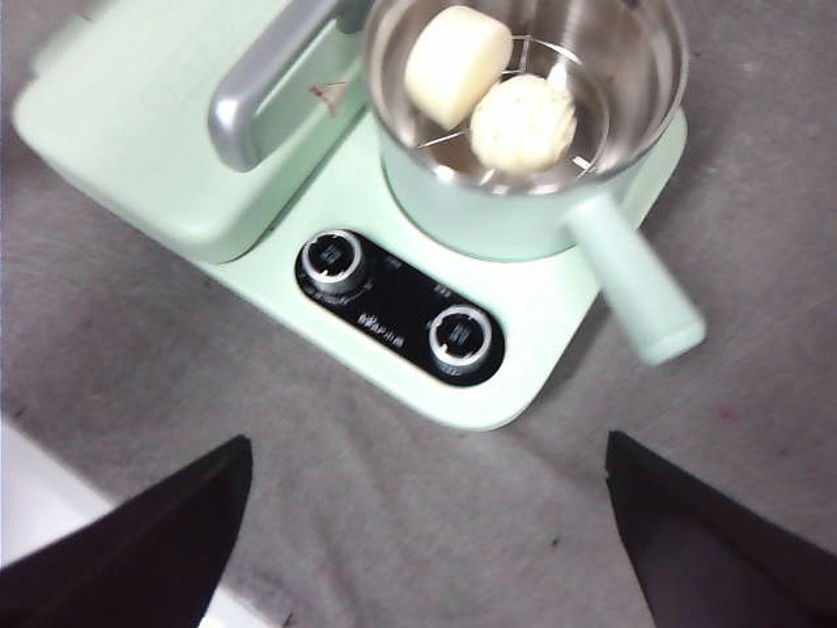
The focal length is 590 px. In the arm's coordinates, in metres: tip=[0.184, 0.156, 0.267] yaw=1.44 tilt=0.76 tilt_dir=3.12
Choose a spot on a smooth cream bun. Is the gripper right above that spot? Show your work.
Smooth cream bun: at (457, 64)
Going straight down, the gripper lands at: (468, 517)
Offset right in the picture ≈ 0.002 m
Offset up in the picture ≈ 0.209 m
Picture right, in the arm's axes = (cos(yaw), sin(yaw)) = (cos(1.44), sin(1.44)) = (0.130, 0.991)
Picture up, in the arm's axes = (-sin(yaw), cos(yaw)) = (-0.991, 0.130)
Move = offset right · picture right + offset up · picture up = 0.002 · (0.130, 0.991) + 0.209 · (-0.991, 0.130) = (-0.207, 0.029) m
Goal = tip + move = (0.184, 0.156) + (-0.207, 0.029) = (-0.023, 0.185) m
Length of the move = √((-0.207)² + 0.029²) = 0.209 m
Lined up (within 0.02 m)? 0.209 ≥ 0.02, so no
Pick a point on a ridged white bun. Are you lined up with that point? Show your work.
Ridged white bun: at (523, 124)
Going straight down, the gripper lands at: (468, 517)
Offset right in the picture ≈ 0.034 m
Offset up in the picture ≈ 0.178 m
Picture right, in the arm's axes = (cos(yaw), sin(yaw)) = (cos(1.44), sin(1.44)) = (0.130, 0.991)
Picture up, in the arm's axes = (-sin(yaw), cos(yaw)) = (-0.991, 0.130)
Move = offset right · picture right + offset up · picture up = 0.034 · (0.130, 0.991) + 0.178 · (-0.991, 0.130) = (-0.172, 0.057) m
Goal = tip + move = (0.184, 0.156) + (-0.172, 0.057) = (0.012, 0.213) m
Length of the move = √((-0.172)² + 0.057²) = 0.181 m
Lined up (within 0.02 m)? 0.181 ≥ 0.02, so no
